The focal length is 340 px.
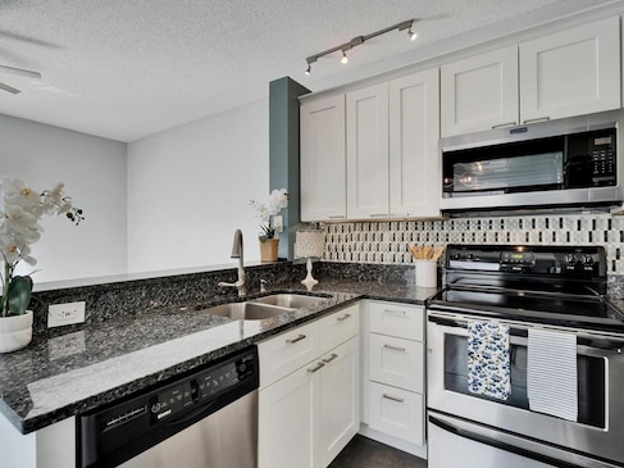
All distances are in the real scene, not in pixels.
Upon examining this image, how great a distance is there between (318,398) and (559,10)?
2.73m

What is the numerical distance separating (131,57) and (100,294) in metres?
2.11

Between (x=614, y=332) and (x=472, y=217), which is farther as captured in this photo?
(x=472, y=217)

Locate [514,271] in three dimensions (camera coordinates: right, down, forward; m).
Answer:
(1.24, 0.23, 2.25)

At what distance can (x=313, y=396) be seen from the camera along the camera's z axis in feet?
5.31

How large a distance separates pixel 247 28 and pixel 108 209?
3.74m

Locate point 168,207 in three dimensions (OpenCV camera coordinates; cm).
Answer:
(-201, -37, 444)

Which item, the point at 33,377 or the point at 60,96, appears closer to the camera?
the point at 33,377

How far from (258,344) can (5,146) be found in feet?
14.5

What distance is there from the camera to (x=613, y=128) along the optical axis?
6.09ft

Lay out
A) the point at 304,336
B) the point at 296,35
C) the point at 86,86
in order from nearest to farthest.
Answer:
the point at 304,336
the point at 296,35
the point at 86,86

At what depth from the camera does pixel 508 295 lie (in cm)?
214

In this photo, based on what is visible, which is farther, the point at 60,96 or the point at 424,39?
the point at 60,96

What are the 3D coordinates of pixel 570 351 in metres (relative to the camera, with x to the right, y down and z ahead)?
(1.10, 0.51, 1.60)

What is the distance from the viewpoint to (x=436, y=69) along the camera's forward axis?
7.40 feet

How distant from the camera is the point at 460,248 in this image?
7.93 ft

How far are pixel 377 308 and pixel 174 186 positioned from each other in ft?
11.1

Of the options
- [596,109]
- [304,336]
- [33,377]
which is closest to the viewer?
[33,377]

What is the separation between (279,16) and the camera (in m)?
2.12

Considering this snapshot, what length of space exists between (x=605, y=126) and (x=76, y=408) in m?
2.48

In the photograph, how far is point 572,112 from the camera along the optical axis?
76.7 inches

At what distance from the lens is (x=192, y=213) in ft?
13.8

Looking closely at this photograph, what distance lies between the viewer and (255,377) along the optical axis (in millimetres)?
1230
